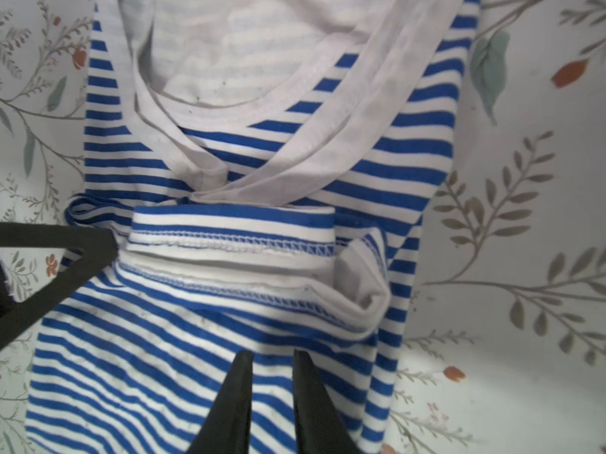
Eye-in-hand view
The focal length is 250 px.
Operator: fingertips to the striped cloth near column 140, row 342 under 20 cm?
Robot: Yes
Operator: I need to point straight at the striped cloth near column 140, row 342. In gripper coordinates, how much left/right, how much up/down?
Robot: Left 7.4 cm; down 3.0 cm
